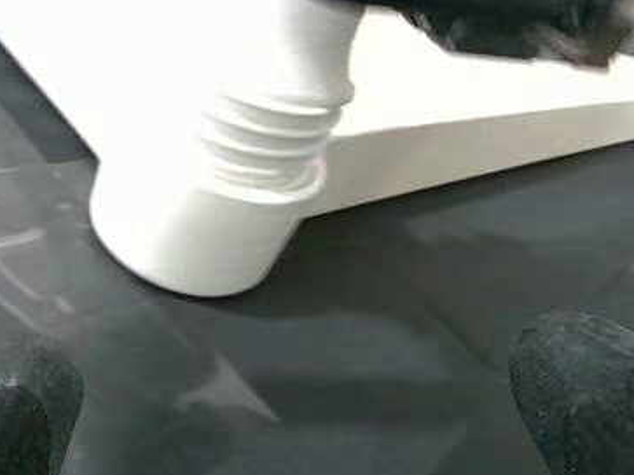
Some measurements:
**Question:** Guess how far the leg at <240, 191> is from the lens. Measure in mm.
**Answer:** ~164 mm

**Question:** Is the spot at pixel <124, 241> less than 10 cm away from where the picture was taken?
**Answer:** Nope

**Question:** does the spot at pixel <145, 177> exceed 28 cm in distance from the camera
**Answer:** Nope

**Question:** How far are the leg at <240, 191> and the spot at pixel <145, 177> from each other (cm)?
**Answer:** ~2.3 cm

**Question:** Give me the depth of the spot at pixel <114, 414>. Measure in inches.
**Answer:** ~5.9 in

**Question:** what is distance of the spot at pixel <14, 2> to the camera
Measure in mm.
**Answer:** ~224 mm

